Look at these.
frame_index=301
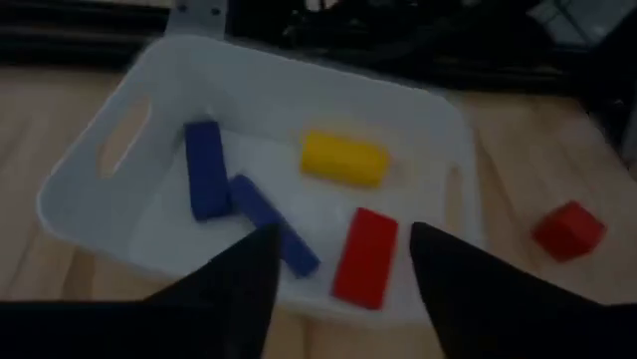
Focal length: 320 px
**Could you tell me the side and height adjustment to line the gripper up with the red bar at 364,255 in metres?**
0.018 m to the right / 0.061 m down

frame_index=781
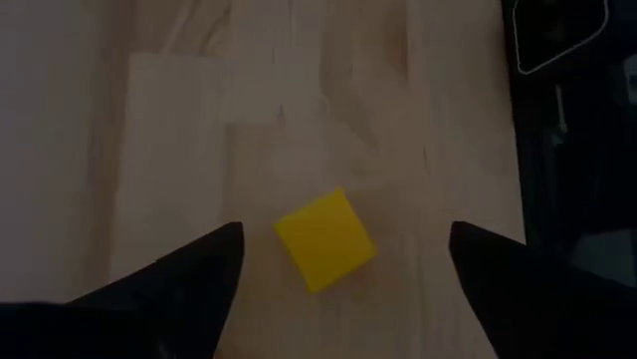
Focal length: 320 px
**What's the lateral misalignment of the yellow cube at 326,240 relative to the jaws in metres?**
0.008 m to the left

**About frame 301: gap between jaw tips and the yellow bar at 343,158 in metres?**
0.125 m

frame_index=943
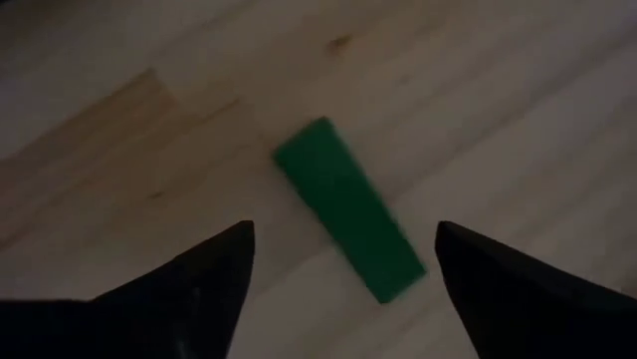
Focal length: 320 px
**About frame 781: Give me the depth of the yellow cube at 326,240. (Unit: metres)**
0.129 m

